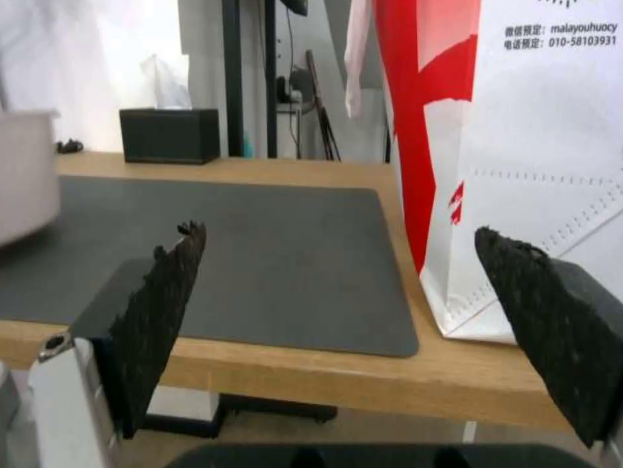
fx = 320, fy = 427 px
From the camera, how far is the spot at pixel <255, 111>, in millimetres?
1324 mm
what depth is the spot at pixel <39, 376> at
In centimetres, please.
6.3 cm
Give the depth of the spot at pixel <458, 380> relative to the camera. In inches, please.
8.6 in
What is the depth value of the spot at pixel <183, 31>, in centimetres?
85.3 cm
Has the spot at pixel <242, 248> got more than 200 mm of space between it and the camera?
Yes
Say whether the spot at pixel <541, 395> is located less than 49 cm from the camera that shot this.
Yes
